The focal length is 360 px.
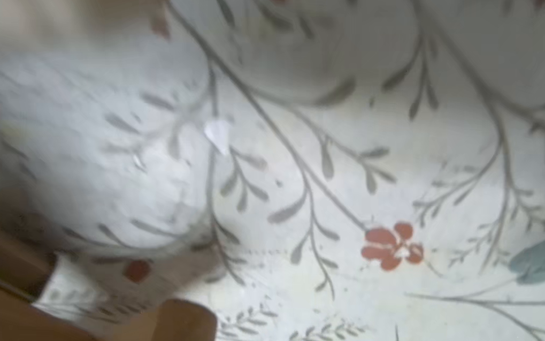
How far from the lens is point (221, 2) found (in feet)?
0.251

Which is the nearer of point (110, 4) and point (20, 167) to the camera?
point (110, 4)

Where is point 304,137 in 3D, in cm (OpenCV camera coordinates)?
(0.8, -0.7, 8.8)

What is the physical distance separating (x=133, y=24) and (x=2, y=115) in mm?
42

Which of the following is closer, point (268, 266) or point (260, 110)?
point (260, 110)

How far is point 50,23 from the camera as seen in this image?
0.084 m

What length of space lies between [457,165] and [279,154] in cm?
4.5

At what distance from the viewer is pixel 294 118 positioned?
0.086 m

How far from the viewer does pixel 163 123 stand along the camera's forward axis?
0.303 feet

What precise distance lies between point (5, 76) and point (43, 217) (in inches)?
1.52

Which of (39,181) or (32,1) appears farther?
(39,181)

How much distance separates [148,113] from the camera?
9.1cm

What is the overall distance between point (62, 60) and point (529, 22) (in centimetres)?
9.9

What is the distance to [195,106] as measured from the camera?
0.291ft

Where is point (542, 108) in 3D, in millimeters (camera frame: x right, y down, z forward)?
(63, -14, 76)

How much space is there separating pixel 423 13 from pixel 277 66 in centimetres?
3.2

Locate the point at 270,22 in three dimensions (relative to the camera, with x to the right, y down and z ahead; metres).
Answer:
(0.000, -0.028, 0.077)

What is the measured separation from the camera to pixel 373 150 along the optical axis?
3.44 inches

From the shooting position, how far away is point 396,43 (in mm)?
75

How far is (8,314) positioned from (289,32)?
93 millimetres

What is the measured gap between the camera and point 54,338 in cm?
10.3
